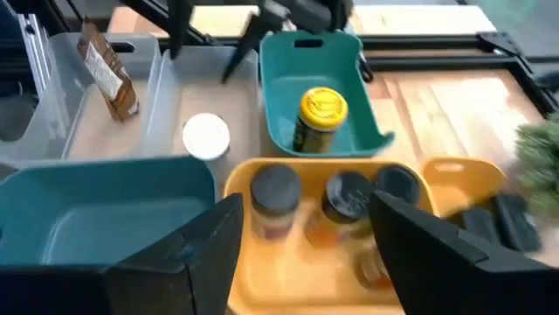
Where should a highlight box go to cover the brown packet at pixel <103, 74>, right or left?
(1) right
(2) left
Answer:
2
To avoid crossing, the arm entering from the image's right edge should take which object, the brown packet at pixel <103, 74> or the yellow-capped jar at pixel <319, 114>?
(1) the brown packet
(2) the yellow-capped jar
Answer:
2
